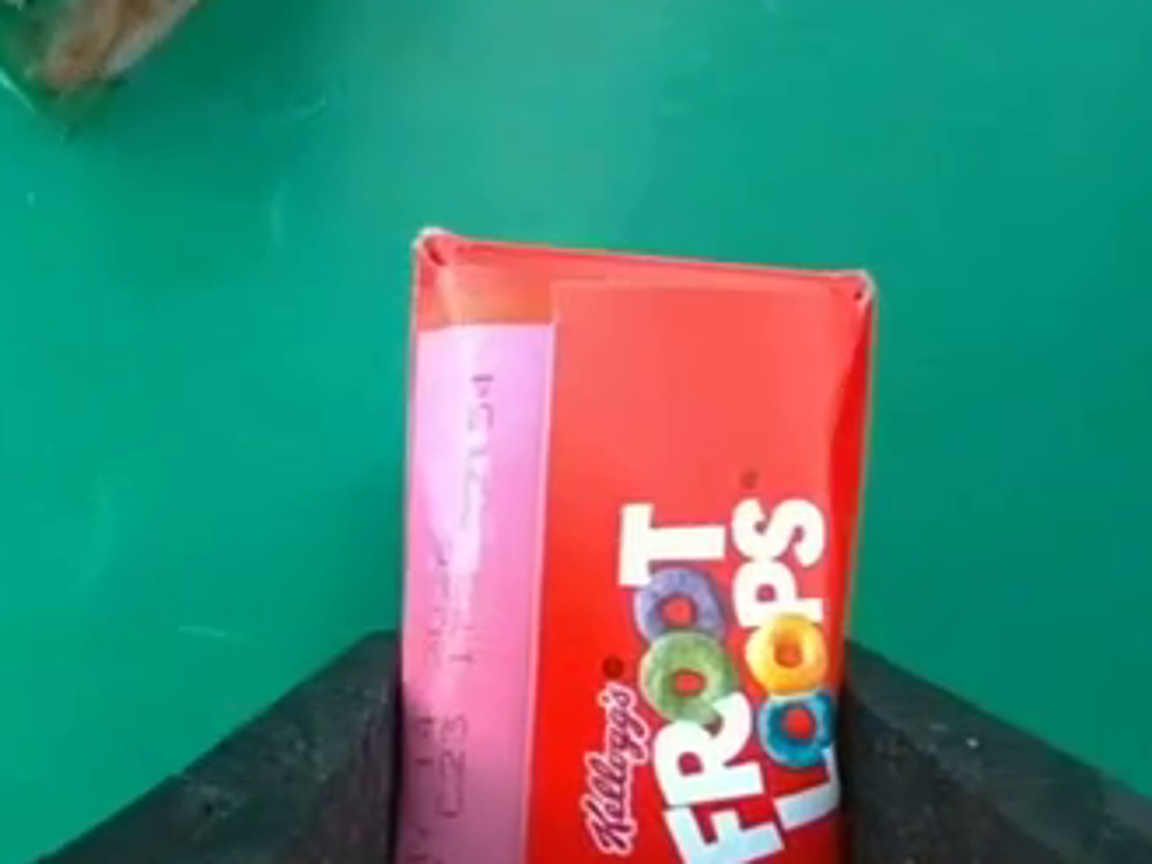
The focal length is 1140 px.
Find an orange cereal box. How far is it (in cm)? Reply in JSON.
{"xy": [639, 386], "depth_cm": 9.1}
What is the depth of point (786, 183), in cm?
24.1
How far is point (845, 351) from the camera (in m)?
0.094
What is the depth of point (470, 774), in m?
0.089
